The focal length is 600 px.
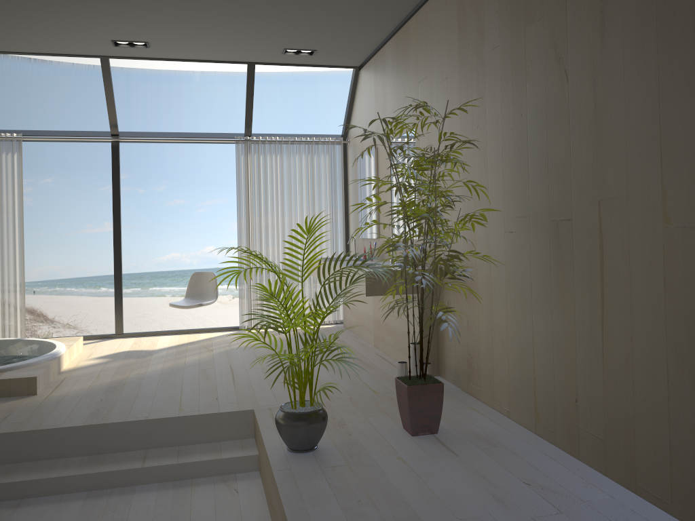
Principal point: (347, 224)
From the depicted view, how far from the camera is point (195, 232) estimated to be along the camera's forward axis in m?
16.4

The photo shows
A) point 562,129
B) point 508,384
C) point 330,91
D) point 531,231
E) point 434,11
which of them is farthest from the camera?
point 330,91

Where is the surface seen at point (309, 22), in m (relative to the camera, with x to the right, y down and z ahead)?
(-0.31, -1.64, 4.87)

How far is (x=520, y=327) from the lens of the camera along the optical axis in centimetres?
320

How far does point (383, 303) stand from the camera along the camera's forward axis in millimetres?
5137

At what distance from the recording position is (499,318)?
343cm

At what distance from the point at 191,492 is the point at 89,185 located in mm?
13993

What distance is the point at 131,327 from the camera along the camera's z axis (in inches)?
626

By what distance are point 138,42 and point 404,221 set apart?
3.44 meters

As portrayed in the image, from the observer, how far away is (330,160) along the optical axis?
263 inches

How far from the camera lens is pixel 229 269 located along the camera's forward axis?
1658cm

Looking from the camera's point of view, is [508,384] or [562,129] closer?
[562,129]

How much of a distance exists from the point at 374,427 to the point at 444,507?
38.4 inches

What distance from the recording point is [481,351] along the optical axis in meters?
3.65

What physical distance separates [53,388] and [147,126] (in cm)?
1291

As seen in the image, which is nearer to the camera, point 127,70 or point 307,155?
point 307,155

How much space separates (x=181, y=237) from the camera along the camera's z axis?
1632cm

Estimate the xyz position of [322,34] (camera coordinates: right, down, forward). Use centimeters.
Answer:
(-22, -163, 516)

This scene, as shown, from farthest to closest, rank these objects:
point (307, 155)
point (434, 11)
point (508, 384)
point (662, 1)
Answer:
point (307, 155) → point (434, 11) → point (508, 384) → point (662, 1)

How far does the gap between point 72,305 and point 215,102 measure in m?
6.50

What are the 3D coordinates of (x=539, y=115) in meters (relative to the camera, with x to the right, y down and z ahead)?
(0.95, -0.54, 2.97)

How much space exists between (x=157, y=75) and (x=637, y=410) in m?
16.0

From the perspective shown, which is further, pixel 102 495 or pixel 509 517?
pixel 102 495
